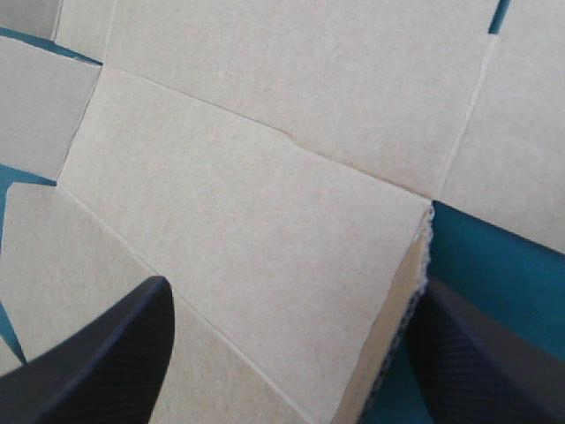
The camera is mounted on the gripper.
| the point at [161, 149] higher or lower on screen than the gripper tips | higher |
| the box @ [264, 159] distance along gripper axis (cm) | 11.5 |
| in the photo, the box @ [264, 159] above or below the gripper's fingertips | above |
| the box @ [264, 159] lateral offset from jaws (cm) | left 1.1 |
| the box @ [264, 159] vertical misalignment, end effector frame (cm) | up 0.9 |
